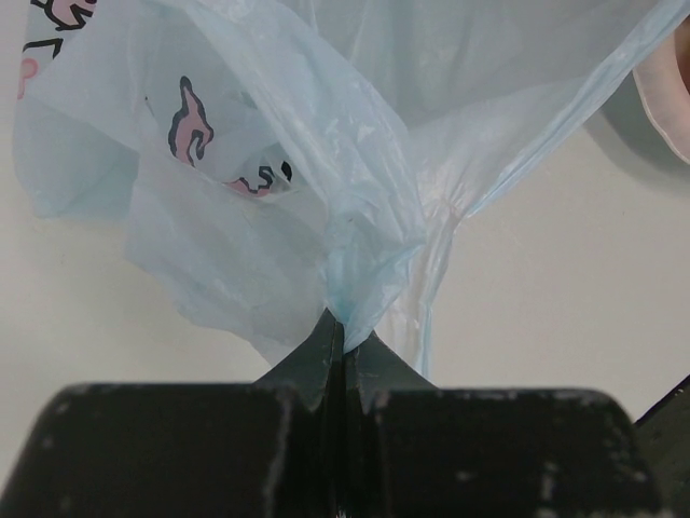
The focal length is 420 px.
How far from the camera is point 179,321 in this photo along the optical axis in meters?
0.30

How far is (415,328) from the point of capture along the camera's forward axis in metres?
0.30

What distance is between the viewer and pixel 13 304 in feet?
0.98

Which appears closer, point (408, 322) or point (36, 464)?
point (36, 464)

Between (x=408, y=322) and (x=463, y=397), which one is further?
(x=408, y=322)

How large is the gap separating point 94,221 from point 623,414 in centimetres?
33.0

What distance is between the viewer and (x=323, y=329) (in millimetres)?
117

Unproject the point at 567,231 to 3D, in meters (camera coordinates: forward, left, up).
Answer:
(0.299, -0.159, 0.019)

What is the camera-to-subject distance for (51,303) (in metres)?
0.30

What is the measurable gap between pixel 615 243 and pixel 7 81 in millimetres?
438

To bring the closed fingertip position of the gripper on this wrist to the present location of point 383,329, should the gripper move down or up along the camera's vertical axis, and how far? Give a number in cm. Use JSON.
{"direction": "down", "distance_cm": 3.4}

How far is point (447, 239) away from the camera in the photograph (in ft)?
0.96

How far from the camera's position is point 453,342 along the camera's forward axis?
31.0 cm

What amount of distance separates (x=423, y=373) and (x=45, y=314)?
0.28 m

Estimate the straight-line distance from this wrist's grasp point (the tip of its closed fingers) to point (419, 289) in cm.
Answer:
16.1

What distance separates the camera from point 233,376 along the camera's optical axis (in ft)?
1.02

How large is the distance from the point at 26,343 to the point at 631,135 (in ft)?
1.51

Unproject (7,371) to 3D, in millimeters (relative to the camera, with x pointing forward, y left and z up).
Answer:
(307, 254, -85)

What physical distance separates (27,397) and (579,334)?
1.374ft

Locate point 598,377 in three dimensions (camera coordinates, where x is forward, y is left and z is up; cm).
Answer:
(31.5, -19.3, -9.1)

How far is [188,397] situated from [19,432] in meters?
0.39

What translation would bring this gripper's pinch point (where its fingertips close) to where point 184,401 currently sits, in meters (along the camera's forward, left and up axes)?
(-0.116, 0.011, 0.006)

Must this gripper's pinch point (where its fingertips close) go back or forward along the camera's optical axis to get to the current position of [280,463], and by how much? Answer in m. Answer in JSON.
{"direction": "back", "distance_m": 0.116}

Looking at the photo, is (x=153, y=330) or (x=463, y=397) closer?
(x=463, y=397)

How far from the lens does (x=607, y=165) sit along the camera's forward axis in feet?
0.96
